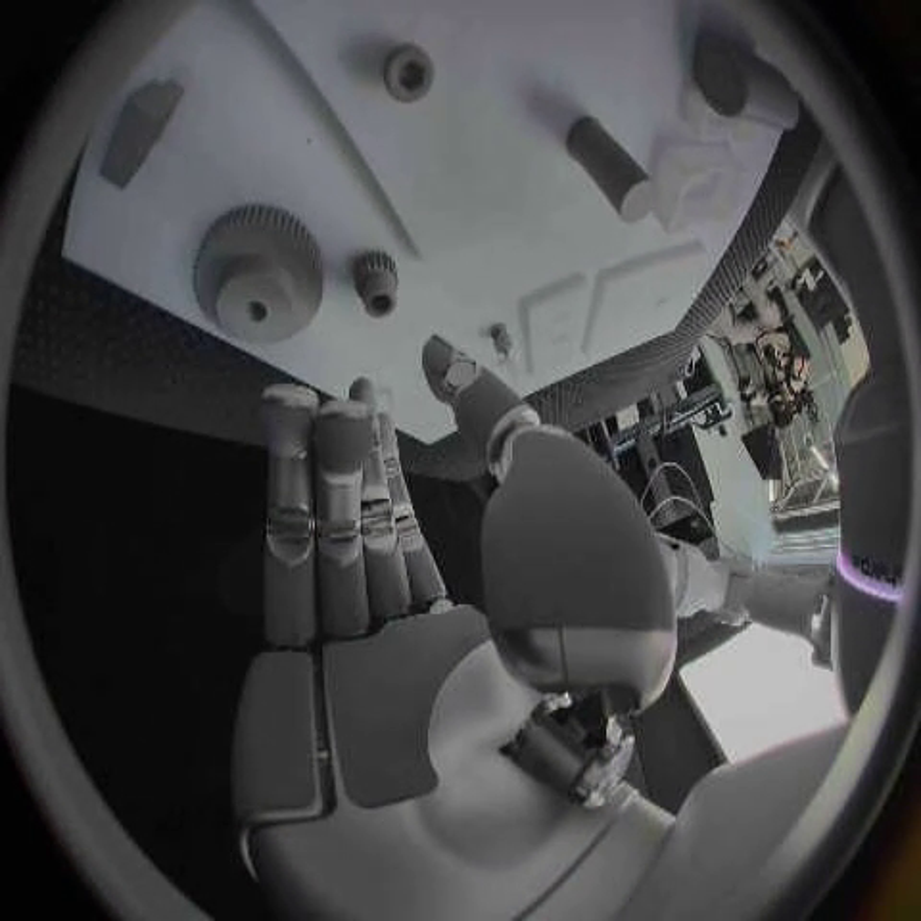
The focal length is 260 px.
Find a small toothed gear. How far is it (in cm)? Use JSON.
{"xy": [375, 277], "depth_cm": 10.3}
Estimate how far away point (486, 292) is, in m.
0.15
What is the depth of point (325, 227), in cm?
8.6
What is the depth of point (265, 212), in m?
0.07
